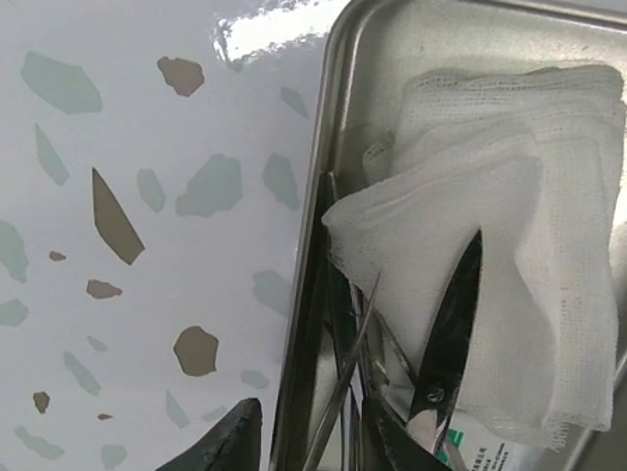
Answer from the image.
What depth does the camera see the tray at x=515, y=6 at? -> about 10.9 centimetres
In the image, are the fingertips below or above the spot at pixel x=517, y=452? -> above
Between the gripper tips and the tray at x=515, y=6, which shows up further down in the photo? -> the gripper tips
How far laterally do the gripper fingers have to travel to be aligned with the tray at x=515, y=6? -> 4.3 centimetres right
